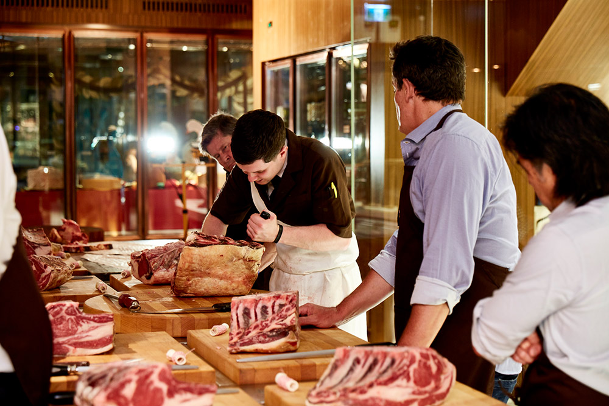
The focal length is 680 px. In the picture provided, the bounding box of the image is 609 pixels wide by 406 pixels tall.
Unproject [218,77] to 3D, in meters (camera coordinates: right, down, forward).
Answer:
(-1.33, -1.95, 10.54)

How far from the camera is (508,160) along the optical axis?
3883mm

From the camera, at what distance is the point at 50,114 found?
9.98m

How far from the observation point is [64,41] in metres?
9.80

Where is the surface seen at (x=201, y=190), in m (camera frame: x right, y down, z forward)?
(-1.61, -0.20, 10.63)

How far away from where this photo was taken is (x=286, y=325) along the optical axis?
6.64 ft

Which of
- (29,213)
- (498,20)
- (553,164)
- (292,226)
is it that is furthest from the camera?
(29,213)

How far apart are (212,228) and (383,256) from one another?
4.60 feet

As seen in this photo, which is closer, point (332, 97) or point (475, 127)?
point (475, 127)

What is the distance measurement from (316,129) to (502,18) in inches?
136

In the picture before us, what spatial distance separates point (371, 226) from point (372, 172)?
371 millimetres

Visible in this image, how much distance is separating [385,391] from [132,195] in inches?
363

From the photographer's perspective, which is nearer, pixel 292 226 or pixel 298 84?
pixel 292 226

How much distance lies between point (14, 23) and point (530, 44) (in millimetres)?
8095

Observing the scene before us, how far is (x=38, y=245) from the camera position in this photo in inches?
148

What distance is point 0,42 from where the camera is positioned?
384 inches

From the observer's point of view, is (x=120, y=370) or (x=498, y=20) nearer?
(x=120, y=370)

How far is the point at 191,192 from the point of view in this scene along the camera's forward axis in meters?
10.6

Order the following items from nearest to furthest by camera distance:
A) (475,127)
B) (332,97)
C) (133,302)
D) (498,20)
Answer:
1. (475,127)
2. (133,302)
3. (498,20)
4. (332,97)

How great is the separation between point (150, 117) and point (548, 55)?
7590 millimetres

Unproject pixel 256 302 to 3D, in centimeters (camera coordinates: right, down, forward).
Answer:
(-15, 30, 207)

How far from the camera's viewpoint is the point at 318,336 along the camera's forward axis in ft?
7.27

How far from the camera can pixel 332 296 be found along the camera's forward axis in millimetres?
3332
